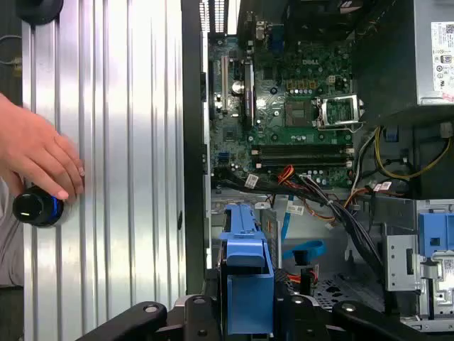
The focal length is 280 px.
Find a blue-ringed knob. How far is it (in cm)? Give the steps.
Pixel: (32, 207)
Opposite edges: (29, 223), (46, 193)
Span in the image = √((46 - 29)² + (223 - 193)²) = 34 px
Real span ≈ 4.8 cm
Depth = focal length · real span / span in the image = 280 · 4.8 / 34 = 39.5 cm
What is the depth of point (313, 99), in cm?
44.7
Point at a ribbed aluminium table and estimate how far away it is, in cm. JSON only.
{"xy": [128, 142], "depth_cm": 46.5}
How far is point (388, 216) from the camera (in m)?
0.356
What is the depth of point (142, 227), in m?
0.461
